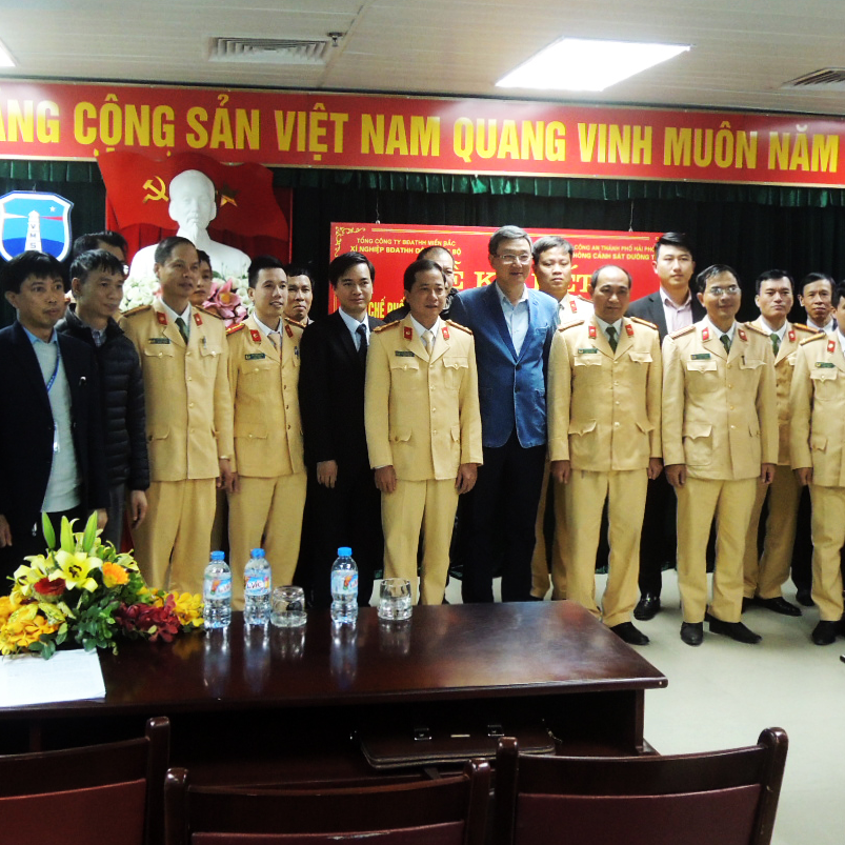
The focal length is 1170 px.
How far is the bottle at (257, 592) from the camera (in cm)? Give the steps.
Edge pixels: (258, 547), (257, 626)
Real span ~ 17.9 cm
Span in pixels = sqrt((258 - 257)**2 + (626 - 547)**2) = 79 px
Depth = focal length * real span / span in pixels = 1170 * 17.9 / 79 = 265.1 cm
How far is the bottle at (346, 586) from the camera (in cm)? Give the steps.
Edge pixels: (344, 546), (344, 624)
Real span ~ 17.3 cm
Span in pixels = 624 - 546 = 78 px
Depth = focal length * real span / span in pixels = 1170 * 17.3 / 78 = 259.5 cm
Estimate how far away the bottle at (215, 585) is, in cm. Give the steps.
Edge pixels: (217, 550), (216, 628)
Real span ~ 17.2 cm
Span in pixels = sqrt((217 - 216)**2 + (628 - 550)**2) = 78 px
Depth = focal length * real span / span in pixels = 1170 * 17.2 / 78 = 258.0 cm
